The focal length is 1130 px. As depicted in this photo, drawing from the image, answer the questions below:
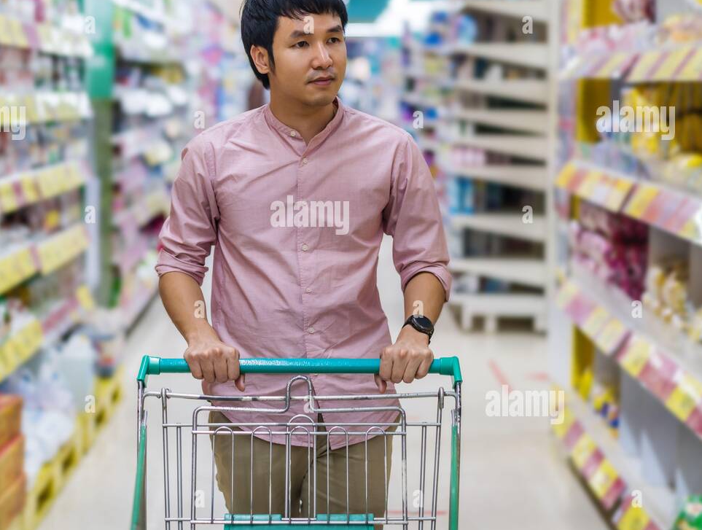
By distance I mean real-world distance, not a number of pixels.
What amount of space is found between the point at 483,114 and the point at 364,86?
75.8ft

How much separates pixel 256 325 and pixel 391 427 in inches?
12.0

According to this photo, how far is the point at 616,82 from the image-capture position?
15.0 feet

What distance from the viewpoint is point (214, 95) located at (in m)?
12.9

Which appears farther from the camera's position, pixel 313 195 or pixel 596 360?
pixel 596 360

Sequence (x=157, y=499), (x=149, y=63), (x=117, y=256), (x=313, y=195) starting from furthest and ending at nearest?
(x=149, y=63), (x=117, y=256), (x=157, y=499), (x=313, y=195)

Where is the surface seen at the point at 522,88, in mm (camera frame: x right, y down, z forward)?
(1134, -1169, 7516)

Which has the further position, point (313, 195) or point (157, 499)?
point (157, 499)

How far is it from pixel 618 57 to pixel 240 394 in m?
2.23

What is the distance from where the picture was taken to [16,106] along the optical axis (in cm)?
390

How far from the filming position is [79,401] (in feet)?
15.4

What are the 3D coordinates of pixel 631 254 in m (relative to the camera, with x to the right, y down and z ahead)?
(1.02, -0.04, 4.14)

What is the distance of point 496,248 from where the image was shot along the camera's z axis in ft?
27.2

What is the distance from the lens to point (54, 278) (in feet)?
16.7

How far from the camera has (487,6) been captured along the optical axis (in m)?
7.66

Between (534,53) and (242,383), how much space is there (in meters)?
6.01

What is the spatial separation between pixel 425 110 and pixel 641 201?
8026 millimetres

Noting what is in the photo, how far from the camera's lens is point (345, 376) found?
205 centimetres

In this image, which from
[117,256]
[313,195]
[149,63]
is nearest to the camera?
[313,195]

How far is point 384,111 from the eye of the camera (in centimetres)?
2284

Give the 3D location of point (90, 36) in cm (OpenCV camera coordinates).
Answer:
(-124, -109, 532)

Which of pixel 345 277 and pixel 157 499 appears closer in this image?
pixel 345 277

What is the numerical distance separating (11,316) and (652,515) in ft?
7.69
